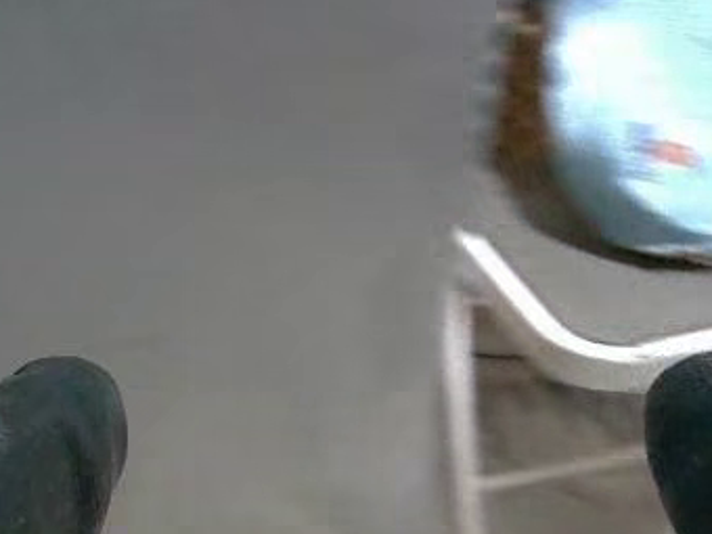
[request] Can you tell how far pixel <650, 11> is from the camera (cm)?
[reply] Roughly 83.5 cm.
[request] What's the depth of pixel <526, 187> in this frame (cm)?
[reply] Roughly 95.2 cm.
[request] From this vantage point, how far off is pixel <587, 55> (cm)?
[reply] Roughly 82.8 cm.
[request] farther from camera: pixel <434, 436> or pixel <522, 252>?
[reply] Pixel <522, 252>.
